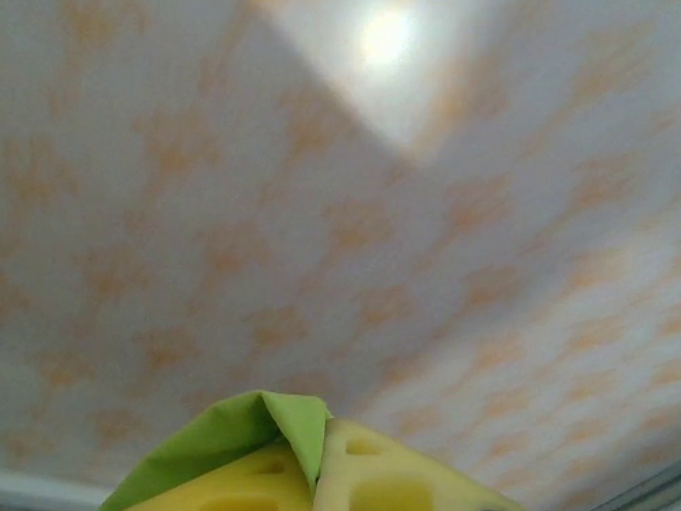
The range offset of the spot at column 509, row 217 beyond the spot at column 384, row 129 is 6.8 centimeters.
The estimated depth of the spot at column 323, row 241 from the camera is 40.9 centimeters.
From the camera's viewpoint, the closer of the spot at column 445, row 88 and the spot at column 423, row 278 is the spot at column 445, row 88.
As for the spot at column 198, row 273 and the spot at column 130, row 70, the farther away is the spot at column 198, row 273.
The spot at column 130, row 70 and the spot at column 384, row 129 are 16.2 centimeters apart.
